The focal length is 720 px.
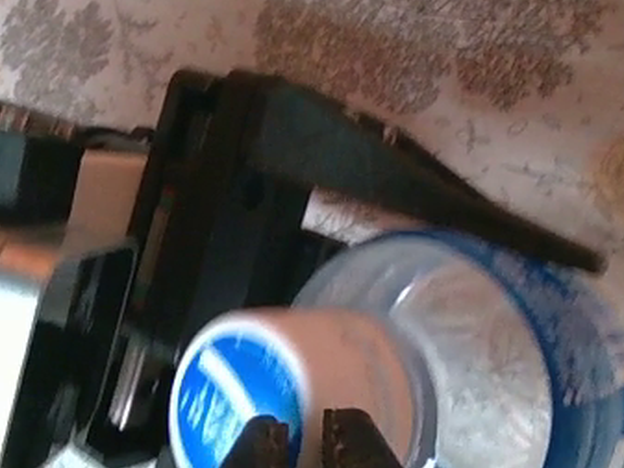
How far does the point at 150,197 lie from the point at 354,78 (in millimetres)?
146

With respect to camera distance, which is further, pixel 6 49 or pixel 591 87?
pixel 6 49

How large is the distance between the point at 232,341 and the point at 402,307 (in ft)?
0.133

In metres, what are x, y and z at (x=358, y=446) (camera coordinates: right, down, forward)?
(0.005, 0.023, 0.080)

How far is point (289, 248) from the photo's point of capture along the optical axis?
19.2cm

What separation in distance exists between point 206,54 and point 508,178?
0.548 ft

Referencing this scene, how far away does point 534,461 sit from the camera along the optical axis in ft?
0.398

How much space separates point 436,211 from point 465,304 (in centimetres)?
2.6

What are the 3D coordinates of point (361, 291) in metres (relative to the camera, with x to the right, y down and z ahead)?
(0.009, 0.011, 0.139)

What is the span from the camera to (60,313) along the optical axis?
114 mm

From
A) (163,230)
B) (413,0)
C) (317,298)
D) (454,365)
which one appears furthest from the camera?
(413,0)

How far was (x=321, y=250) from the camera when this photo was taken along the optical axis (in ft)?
0.667

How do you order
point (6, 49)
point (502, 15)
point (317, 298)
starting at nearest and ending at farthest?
point (317, 298), point (502, 15), point (6, 49)

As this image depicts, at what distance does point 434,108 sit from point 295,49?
7.6 centimetres

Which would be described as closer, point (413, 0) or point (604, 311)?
point (604, 311)

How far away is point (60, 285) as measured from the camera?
111 mm

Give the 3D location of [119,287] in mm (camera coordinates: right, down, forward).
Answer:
(-38, 10, 140)

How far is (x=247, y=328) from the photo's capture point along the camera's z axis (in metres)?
0.102

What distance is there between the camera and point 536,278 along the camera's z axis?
134 mm

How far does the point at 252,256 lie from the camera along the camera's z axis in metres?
0.172

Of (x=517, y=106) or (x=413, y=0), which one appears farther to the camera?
(x=413, y=0)

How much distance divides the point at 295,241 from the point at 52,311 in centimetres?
9.1

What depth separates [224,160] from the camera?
0.161m
